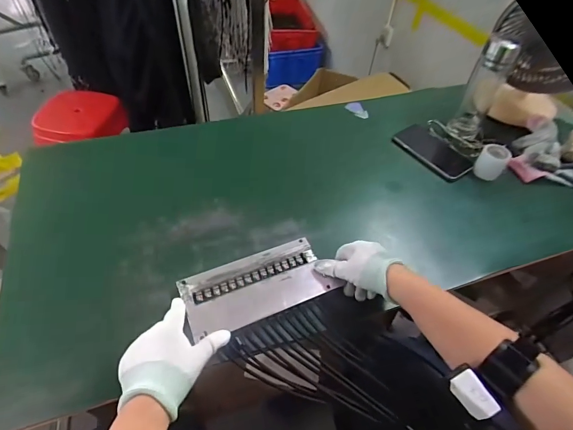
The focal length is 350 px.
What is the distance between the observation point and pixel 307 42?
2.209 m

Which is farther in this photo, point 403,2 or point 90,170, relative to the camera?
point 403,2

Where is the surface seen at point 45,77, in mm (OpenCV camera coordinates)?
(-1516, -863, 2221)

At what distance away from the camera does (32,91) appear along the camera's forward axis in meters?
2.077

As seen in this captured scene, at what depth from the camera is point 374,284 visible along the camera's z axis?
445 mm

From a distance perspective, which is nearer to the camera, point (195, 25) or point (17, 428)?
point (17, 428)

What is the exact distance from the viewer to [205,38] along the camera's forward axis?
3.336 ft

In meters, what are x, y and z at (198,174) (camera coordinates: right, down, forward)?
(-0.171, -0.079, 0.691)

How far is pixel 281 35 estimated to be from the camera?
2.163m

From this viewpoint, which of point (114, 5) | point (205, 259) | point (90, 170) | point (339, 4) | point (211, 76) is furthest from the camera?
point (339, 4)

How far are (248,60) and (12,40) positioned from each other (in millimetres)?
1851

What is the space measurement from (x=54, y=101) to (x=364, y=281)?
140.7 cm

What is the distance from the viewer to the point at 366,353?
0.460 m

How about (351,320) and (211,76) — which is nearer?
(351,320)

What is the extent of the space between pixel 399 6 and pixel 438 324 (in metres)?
1.620

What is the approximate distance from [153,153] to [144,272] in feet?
0.906

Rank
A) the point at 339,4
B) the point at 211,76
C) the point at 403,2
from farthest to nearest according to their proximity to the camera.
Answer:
the point at 339,4, the point at 403,2, the point at 211,76

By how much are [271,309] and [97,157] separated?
0.450 meters

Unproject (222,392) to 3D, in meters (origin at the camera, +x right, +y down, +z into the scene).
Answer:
(-0.153, 0.421, 0.839)

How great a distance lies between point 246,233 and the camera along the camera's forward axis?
56.5 centimetres

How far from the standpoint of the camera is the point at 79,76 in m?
1.442

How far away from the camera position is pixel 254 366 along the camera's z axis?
1.440ft

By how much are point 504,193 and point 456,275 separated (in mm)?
214
